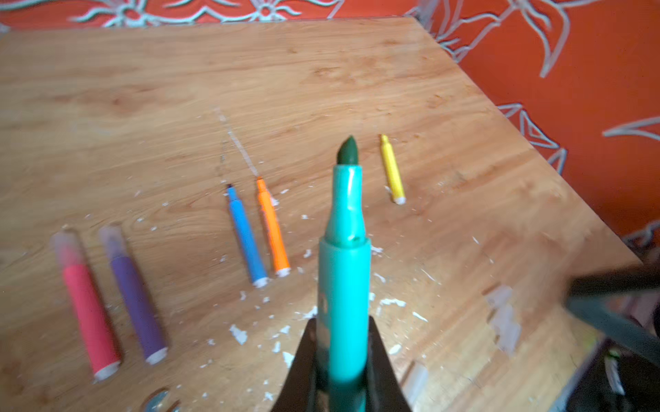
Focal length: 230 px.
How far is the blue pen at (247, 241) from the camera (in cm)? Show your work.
Actual span ≈ 12.3 cm
Endpoints: (228, 184), (262, 286)
Span in pixels = √((262 − 228)² + (286 − 184)²) = 108 px
Distance = focal length × actual span ÷ span in pixels = 230 × 12.3 ÷ 108 = 26.2 cm
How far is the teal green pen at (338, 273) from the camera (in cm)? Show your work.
Actual span ≈ 1.4 cm
Endpoints: (318, 273), (369, 275)
Span in pixels = √((369 − 318)² + (275 − 273)²) = 51 px
Distance = focal length × actual span ÷ span in pixels = 230 × 1.4 ÷ 51 = 6.3 cm
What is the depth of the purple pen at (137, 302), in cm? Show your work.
Actual span ≈ 13.7 cm
Endpoints: (109, 225), (159, 361)
Span in pixels = √((159 − 109)² + (361 − 225)²) = 145 px
Distance = focal length × actual span ÷ span in pixels = 230 × 13.7 ÷ 145 = 21.7 cm
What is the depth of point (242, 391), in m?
0.210
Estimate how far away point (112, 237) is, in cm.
23.3
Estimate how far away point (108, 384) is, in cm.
19.3
